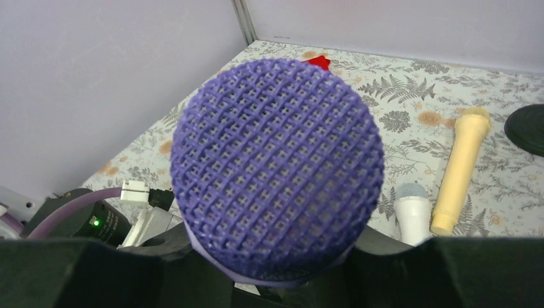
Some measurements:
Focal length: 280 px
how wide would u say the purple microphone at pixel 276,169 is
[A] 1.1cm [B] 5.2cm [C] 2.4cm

B

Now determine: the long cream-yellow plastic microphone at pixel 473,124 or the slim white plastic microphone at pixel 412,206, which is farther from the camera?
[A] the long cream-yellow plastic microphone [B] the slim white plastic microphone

A

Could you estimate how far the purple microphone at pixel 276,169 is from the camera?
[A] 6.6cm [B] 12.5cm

A

